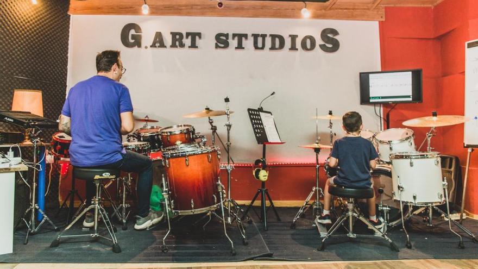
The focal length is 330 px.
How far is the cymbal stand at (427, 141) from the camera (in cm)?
371.2
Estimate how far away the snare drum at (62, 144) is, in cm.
402.0
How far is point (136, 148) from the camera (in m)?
3.906
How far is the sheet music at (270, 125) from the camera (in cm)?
406.2
